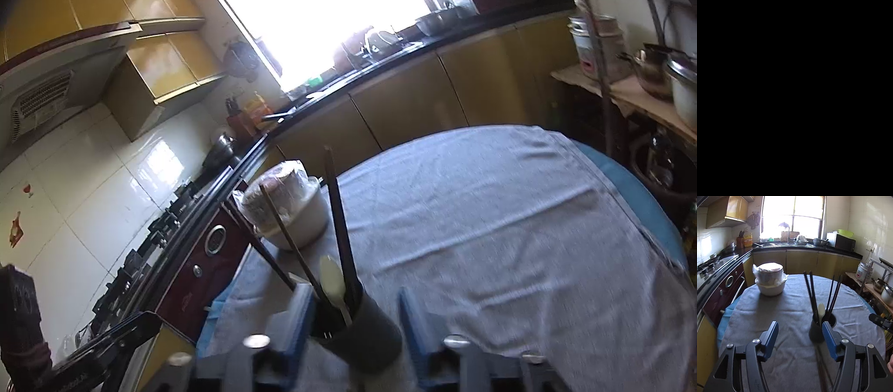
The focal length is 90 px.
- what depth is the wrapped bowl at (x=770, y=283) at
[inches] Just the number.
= 17.6
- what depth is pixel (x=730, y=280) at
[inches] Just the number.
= 19.9
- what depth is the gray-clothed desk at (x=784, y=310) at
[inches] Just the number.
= 17.1
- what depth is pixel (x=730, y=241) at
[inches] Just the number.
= 41.7
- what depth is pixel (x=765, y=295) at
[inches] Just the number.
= 20.2
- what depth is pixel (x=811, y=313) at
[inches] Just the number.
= 16.8
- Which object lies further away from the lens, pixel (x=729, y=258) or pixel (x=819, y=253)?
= pixel (x=819, y=253)
